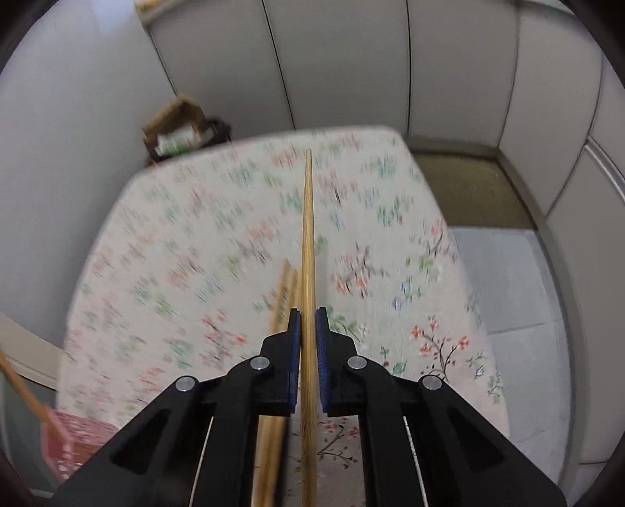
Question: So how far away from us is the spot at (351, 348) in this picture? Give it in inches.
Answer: 3.5 in.

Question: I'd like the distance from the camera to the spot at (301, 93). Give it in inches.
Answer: 25.7 in.

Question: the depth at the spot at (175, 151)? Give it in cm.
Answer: 49.7 cm.

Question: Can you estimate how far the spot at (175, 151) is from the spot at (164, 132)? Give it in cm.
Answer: 17.4 cm.

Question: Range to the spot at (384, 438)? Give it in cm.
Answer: 4.5 cm.

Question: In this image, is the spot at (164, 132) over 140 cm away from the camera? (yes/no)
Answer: No.

